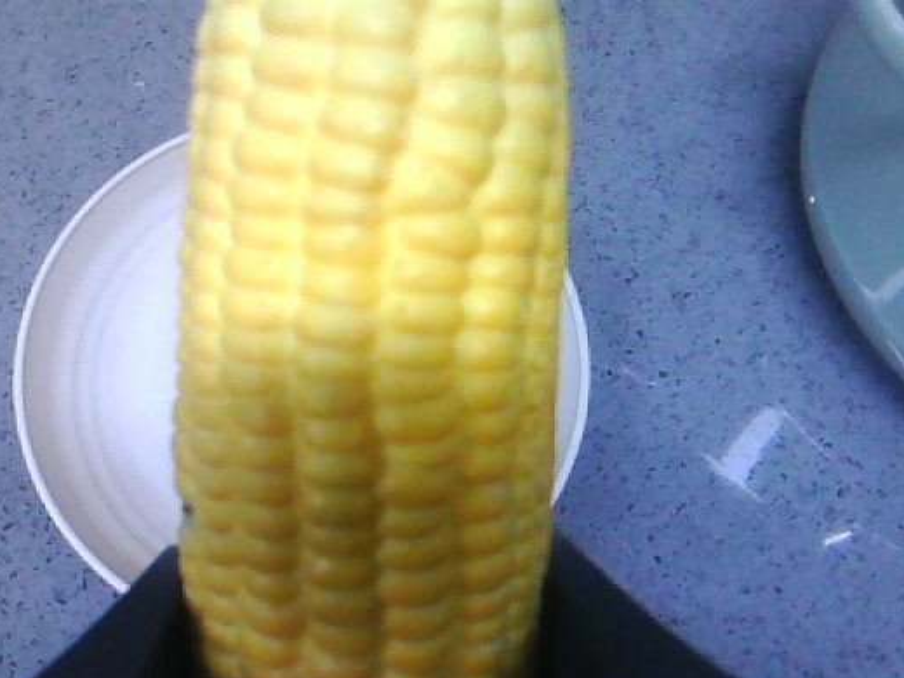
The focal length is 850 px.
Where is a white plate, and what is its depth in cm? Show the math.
Location: (94, 381)
Edge pixels: (95, 567), (102, 190)
Size in pixels = √((102 - 95)² + (567 - 190)²) = 377 px
Actual size ≈ 13.2 cm
Distance = focal length × actual size / size in pixels = 850 × 13.2 / 377 = 29.8 cm
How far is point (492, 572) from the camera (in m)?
0.09
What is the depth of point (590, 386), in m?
0.31
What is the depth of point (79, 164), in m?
0.34
